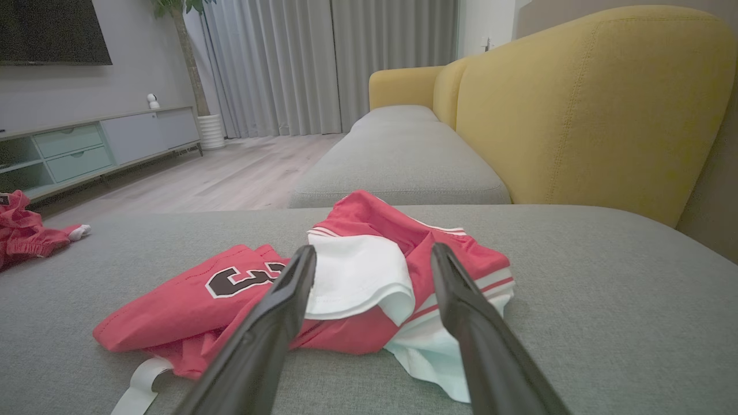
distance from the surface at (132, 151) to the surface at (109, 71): 0.845 m
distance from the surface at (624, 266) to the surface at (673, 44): 0.435 m
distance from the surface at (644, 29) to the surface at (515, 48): 0.405 m
